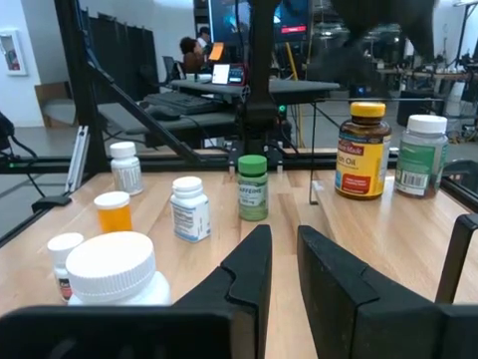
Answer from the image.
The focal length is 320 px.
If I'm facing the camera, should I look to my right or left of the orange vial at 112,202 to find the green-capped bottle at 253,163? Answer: Left.
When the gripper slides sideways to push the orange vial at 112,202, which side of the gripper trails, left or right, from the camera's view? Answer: Right.
